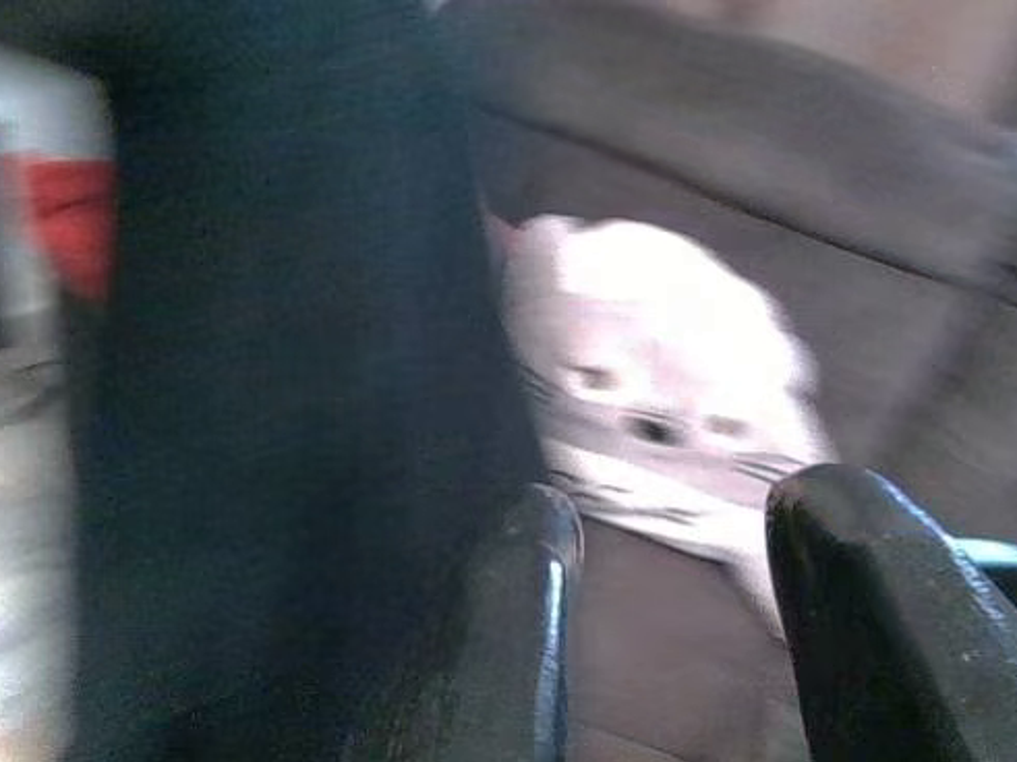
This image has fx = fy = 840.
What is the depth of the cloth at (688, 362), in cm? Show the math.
Real span ~ 25.3 cm
Edge pixels: (593, 515), (740, 280)
Span in pixels = sqrt((740 - 593)**2 + (515 - 280)**2) = 277 px
Distance from the camera = focal length * real span / span in pixels = 840 * 25.3 / 277 = 76.7 cm
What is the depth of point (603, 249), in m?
0.777
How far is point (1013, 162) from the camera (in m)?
0.902
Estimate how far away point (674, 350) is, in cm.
73.4
